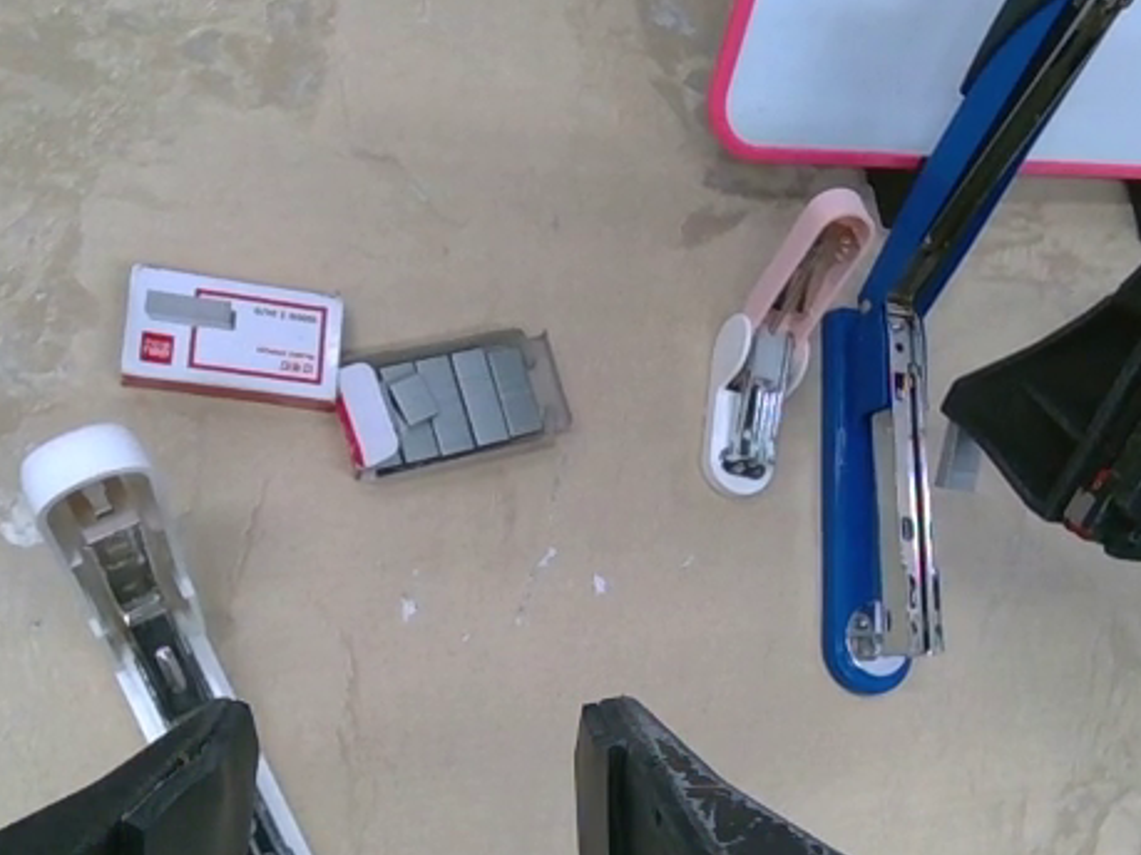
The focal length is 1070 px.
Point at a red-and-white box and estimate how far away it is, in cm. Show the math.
Pixel: (224, 334)
Opposite edges: (126, 323), (338, 351)
Size in pixels = sqrt((338 - 126)^2 + (351 - 323)^2) = 214 px
Actual size ≈ 6.7 cm
Distance from the camera = focal length * actual size / size in pixels = 1070 * 6.7 / 214 = 33.5 cm
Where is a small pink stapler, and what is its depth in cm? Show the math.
Pixel: (766, 334)
Opposite edges: (713, 483), (835, 189)
Size in pixels = sqrt((835 - 713)^2 + (483 - 189)^2) = 318 px
Actual size ≈ 11.0 cm
Distance from the camera = focal length * actual size / size in pixels = 1070 * 11.0 / 318 = 37.0 cm
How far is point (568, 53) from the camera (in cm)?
41.4
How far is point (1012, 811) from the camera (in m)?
0.42
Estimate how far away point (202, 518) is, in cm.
34.9
